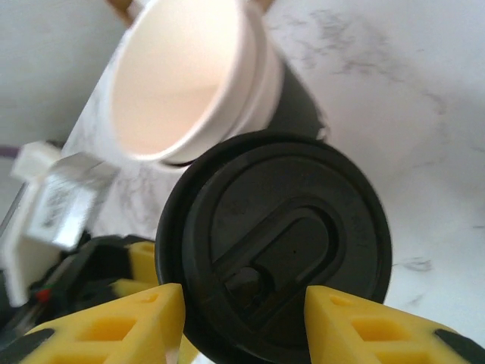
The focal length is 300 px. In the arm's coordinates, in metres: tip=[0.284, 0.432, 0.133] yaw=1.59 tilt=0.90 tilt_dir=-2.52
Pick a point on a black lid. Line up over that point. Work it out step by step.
Black lid: pixel (271, 215)
Spot straight below the gripper: (247, 299)
Gap right in the picture ~ 0.007 m
Gap up in the picture ~ 0.027 m
Picture right, in the arm's axes = (cos(yaw), sin(yaw)) = (cos(1.59), sin(1.59)) = (-0.019, 1.000)
Picture up, in the arm's axes = (-sin(yaw), cos(yaw)) = (-1.000, -0.019)
Move = gap right * picture right + gap up * picture up = 0.007 * (-0.019, 1.000) + 0.027 * (-1.000, -0.019) = (-0.027, 0.006) m
New position = tip + move = (0.284, 0.432) + (-0.027, 0.006) = (0.257, 0.438) m
Distance to move = sqrt((-0.027)**2 + 0.006**2) = 0.028 m
Already lined up (within 0.02 m)? 0.028 >= 0.02, so no
